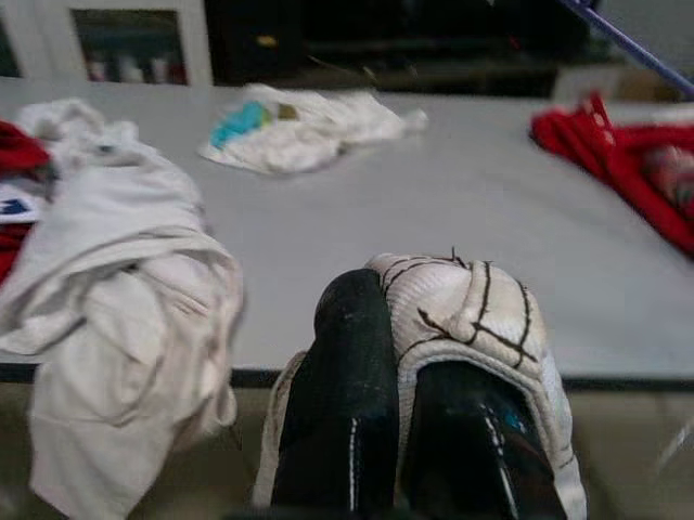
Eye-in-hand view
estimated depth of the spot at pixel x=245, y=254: 0.368 m
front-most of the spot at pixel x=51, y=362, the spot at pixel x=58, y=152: the spot at pixel x=51, y=362
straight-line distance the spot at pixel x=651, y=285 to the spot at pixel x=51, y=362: 0.426 m
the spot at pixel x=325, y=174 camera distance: 0.520 m
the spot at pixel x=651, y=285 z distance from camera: 0.352 m
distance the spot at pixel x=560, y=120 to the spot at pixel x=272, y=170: 0.418 m
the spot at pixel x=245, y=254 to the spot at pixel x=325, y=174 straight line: 0.189 m
